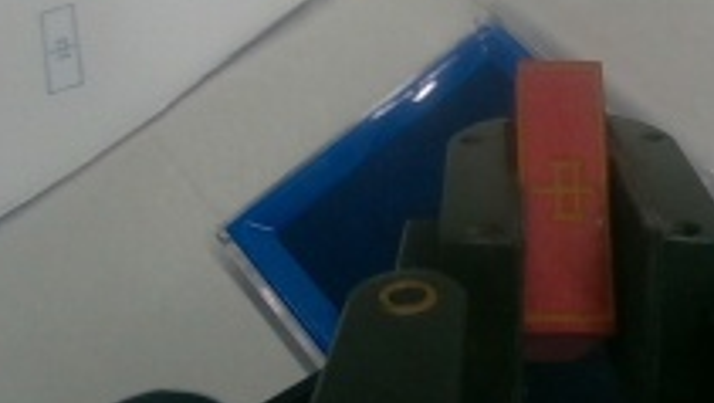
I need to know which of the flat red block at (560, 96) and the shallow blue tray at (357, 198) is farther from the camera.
The shallow blue tray

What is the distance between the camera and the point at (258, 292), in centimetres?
18.4 centimetres

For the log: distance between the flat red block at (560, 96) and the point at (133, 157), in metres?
0.140 metres

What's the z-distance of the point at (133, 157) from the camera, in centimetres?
20.6 centimetres

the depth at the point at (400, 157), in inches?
6.8 inches

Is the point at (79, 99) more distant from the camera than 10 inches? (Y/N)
N

